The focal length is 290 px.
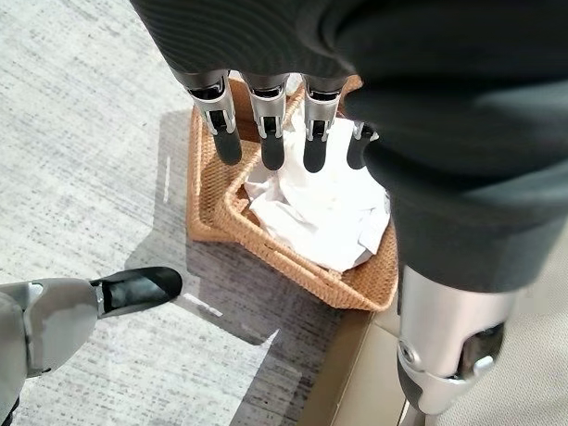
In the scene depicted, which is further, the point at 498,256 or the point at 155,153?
the point at 155,153

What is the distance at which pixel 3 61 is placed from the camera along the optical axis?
484 mm

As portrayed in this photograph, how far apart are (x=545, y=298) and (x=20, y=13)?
3.004ft

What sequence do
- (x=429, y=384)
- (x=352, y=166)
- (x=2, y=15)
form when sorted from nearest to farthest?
1. (x=429, y=384)
2. (x=352, y=166)
3. (x=2, y=15)

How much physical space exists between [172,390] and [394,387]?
1.152ft

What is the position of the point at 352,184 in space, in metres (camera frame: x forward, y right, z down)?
(0.422, 0.102, -0.042)

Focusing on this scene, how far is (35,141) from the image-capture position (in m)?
0.48

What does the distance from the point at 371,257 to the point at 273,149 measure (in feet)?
1.12

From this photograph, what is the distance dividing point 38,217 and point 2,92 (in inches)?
8.46

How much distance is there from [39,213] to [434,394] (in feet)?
1.88

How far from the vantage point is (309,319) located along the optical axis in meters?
0.58

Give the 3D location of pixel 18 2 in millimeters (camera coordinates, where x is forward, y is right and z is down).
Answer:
(511, -462, -368)

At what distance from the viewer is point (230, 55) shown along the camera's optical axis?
83 mm

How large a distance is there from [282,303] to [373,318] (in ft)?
0.69

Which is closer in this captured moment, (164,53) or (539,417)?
(164,53)

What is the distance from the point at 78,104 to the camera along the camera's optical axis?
0.51m

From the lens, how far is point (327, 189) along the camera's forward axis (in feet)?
1.32

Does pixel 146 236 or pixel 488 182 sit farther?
pixel 146 236

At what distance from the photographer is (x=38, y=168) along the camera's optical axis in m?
0.47

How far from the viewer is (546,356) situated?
0.30 m

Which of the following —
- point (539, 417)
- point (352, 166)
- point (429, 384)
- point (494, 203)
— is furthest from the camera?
point (539, 417)

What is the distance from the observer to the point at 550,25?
0.123 ft

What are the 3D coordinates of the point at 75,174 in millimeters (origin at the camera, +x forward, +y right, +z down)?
(487, -346, -63)
